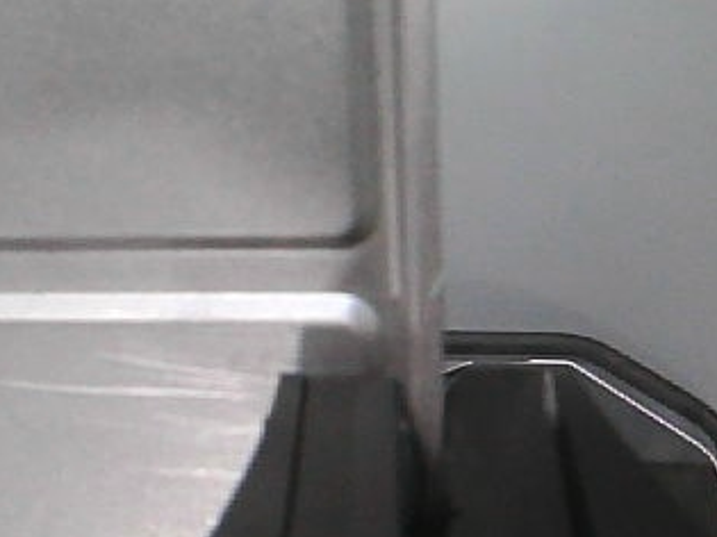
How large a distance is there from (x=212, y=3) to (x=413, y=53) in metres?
0.02

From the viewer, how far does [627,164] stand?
3.044ft

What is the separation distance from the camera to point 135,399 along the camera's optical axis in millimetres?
151

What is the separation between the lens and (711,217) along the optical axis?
897 mm

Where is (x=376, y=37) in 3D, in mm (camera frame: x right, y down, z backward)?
(2, -26, -124)

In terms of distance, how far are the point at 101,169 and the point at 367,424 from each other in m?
0.05

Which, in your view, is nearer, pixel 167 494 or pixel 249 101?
pixel 249 101

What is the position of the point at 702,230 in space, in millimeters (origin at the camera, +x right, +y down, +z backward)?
(278, -30, -902)

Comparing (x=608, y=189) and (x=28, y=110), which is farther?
(x=608, y=189)

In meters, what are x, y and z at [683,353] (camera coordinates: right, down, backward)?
(0.270, 0.071, -0.937)

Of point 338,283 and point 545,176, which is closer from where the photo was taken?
point 338,283

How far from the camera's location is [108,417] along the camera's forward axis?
0.15 metres

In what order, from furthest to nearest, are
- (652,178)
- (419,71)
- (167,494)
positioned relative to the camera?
(652,178)
(167,494)
(419,71)

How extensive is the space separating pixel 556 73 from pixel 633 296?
20.0 centimetres

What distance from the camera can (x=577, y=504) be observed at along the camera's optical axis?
0.09 metres

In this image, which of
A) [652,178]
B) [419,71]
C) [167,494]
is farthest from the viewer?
[652,178]

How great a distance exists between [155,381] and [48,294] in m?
0.02

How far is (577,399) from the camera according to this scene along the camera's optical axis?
4.28 inches

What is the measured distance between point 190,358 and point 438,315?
1.33 inches

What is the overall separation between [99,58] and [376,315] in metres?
0.04

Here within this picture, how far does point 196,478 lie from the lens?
157mm

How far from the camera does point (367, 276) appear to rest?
136 millimetres

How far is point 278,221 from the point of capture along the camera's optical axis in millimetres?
136
